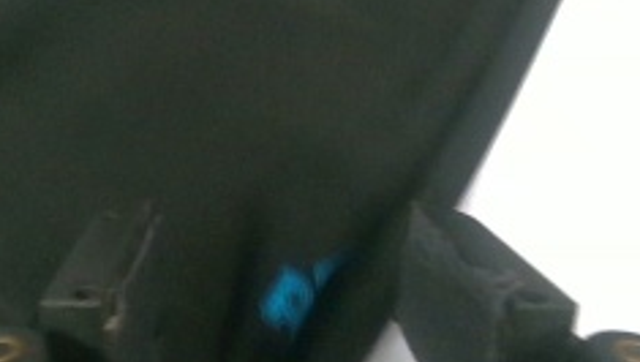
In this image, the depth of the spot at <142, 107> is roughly 16.9 centimeters.
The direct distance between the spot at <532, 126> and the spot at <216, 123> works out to 8.8 centimeters.
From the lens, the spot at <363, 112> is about 16.9 centimeters away.
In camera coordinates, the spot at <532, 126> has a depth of 17.8 centimeters.
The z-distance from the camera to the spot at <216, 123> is 16.7 centimeters.
